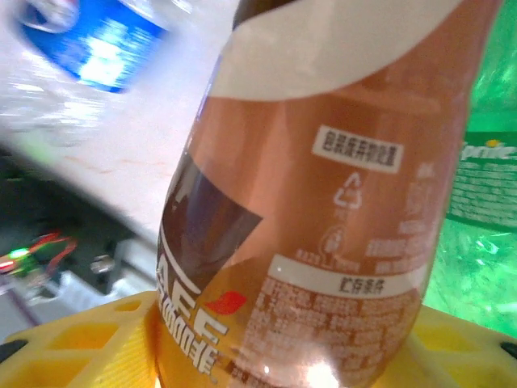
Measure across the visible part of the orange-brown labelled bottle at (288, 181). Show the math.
Actual size: about 4.6 cm
Edges: (182, 154), (441, 222)
Apparent size = sqrt((441 - 182)^2 + (222 - 154)^2) = 268 px
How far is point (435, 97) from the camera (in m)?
0.04
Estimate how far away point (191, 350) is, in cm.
5.9
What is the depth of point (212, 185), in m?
0.05
